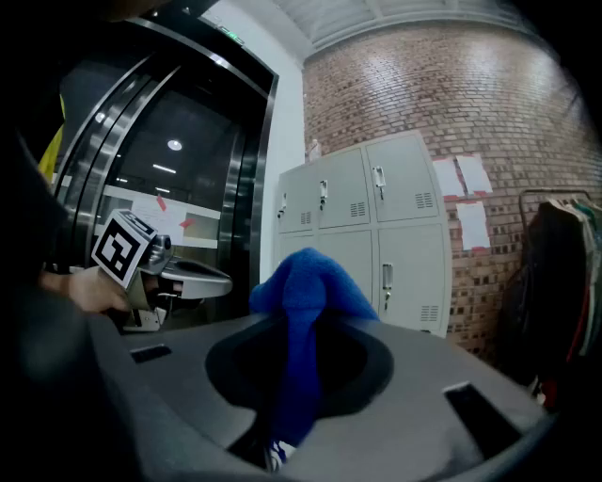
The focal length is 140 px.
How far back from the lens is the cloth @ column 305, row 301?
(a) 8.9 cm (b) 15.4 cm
a
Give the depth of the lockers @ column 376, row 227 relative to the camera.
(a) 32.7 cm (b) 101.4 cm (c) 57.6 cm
c
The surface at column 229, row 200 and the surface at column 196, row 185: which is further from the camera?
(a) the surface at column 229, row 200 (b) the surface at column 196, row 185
a
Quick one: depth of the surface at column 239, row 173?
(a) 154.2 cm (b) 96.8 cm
b
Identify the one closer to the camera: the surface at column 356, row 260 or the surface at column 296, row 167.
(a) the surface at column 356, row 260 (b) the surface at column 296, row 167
a
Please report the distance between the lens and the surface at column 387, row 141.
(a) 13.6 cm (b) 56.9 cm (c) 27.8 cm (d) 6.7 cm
b
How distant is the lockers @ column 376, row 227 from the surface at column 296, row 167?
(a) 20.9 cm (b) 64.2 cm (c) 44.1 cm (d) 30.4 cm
b
